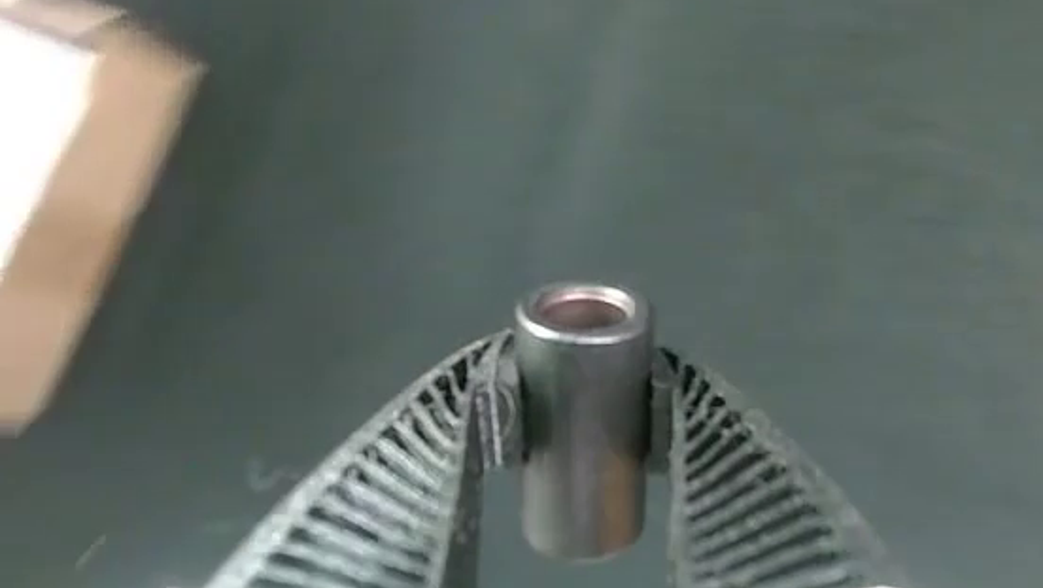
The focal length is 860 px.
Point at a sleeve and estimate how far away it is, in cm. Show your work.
Location: (582, 441)
Edge pixels: (584, 284), (584, 558)
Size in pixels = 558 - 284 = 274 px
Real size ≈ 4.0 cm
Distance = focal length × real size / size in pixels = 860 × 4.0 / 274 = 12.6 cm
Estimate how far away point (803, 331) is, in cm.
31.0
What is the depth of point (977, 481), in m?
0.285
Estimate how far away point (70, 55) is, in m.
0.379
